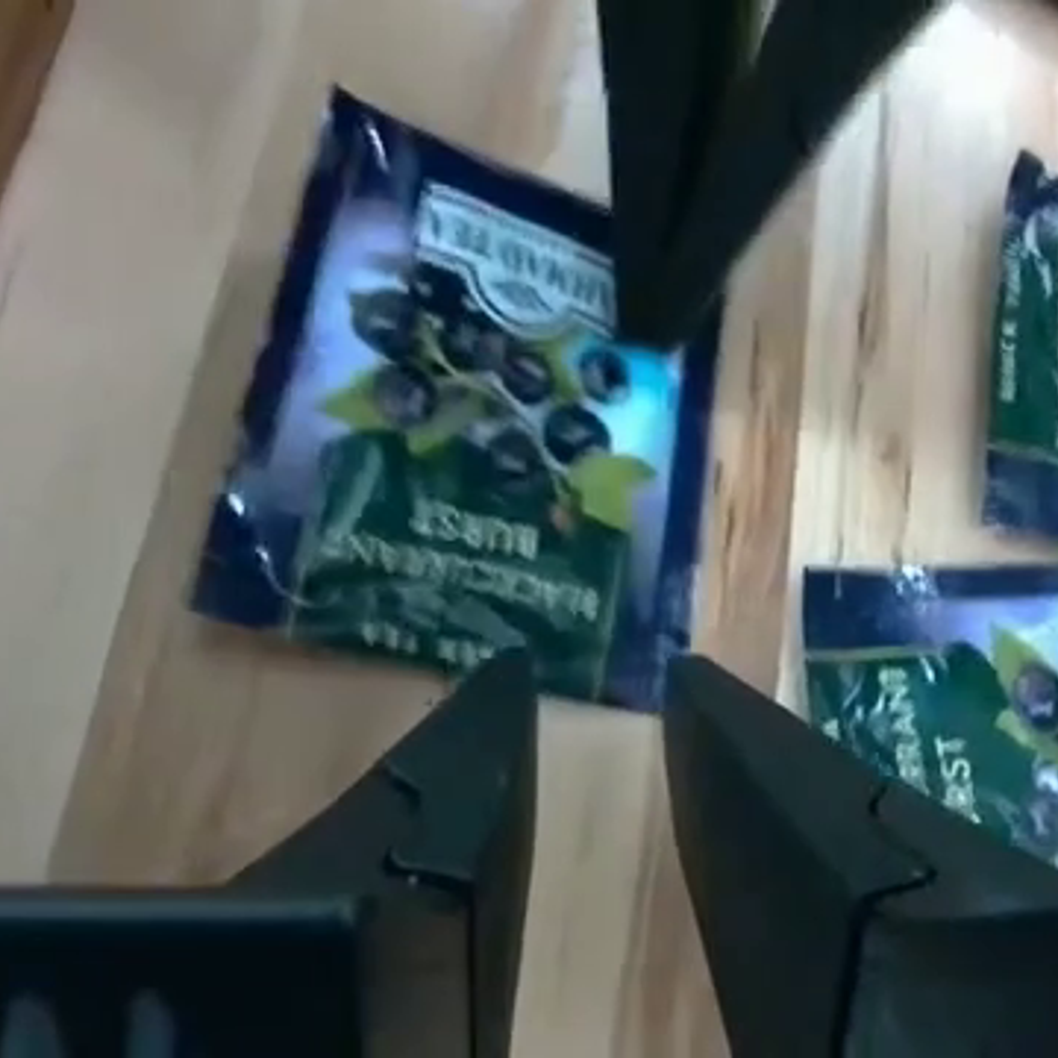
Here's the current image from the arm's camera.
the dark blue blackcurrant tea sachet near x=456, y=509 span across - 2.5 inches
